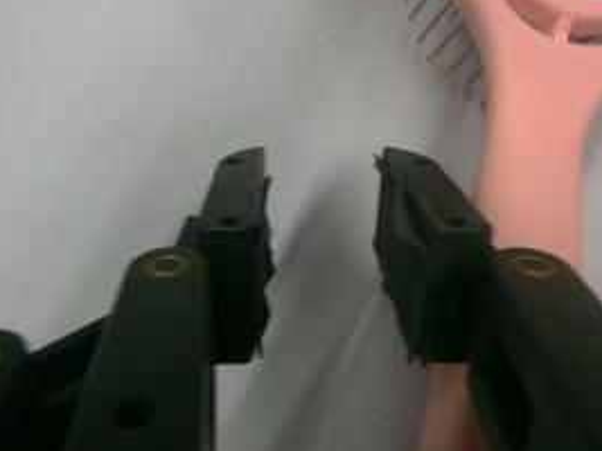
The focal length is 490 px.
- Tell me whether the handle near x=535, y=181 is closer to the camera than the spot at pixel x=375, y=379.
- Yes
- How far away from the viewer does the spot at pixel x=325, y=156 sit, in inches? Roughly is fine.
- The camera is 5in from the spot at pixel x=325, y=156.
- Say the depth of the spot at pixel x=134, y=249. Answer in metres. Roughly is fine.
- The spot at pixel x=134, y=249 sits about 0.12m away.
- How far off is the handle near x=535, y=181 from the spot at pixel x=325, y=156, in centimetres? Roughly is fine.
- Straight line: 5cm.
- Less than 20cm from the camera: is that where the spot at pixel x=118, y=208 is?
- Yes
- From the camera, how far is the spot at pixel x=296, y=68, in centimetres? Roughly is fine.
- About 13cm from the camera.
